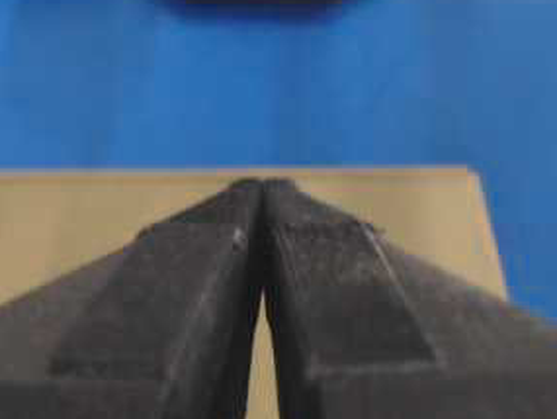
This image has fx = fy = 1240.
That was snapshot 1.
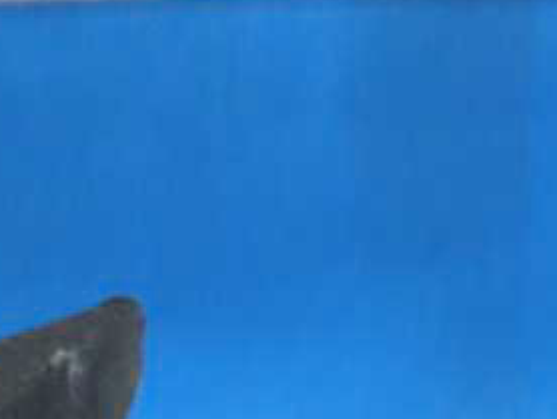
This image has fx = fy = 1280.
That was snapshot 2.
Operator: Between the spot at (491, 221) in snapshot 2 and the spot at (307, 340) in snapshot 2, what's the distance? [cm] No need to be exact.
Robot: I'd say 3 centimetres.
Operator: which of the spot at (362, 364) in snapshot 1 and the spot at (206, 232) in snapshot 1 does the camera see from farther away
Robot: The more distant is the spot at (206, 232) in snapshot 1.
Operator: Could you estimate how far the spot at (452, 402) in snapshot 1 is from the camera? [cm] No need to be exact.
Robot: 9 centimetres from the camera.
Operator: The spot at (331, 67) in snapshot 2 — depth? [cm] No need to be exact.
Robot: 19 centimetres or so.
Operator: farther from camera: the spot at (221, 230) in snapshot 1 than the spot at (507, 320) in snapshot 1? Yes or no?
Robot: yes
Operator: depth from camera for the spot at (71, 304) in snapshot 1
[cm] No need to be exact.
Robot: 12 centimetres, roughly.
